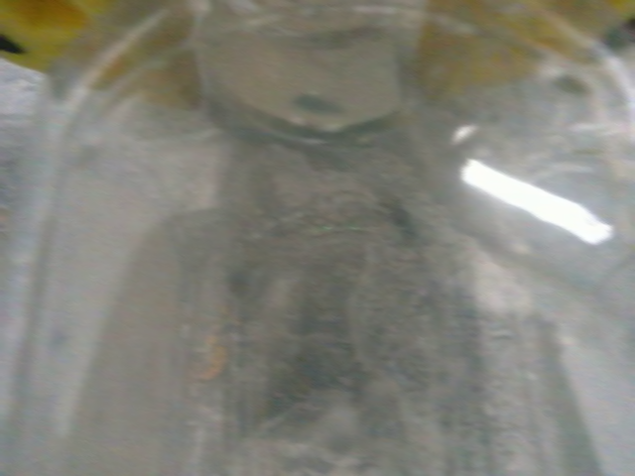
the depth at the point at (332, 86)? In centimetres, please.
The estimated depth of the point at (332, 86) from the camera is 9 cm.

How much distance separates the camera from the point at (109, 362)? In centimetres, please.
The point at (109, 362) is at a depth of 8 cm.

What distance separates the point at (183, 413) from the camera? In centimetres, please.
In camera coordinates, the point at (183, 413) has a depth of 8 cm.

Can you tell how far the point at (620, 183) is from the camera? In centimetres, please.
The camera is separated from the point at (620, 183) by 8 cm.

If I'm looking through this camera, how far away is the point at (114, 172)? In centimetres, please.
The camera sees the point at (114, 172) at a depth of 10 cm.

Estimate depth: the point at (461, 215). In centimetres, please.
In camera coordinates, the point at (461, 215) has a depth of 8 cm.

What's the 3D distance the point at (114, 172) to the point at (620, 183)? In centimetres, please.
The distance separating the point at (114, 172) and the point at (620, 183) is roughly 11 cm.

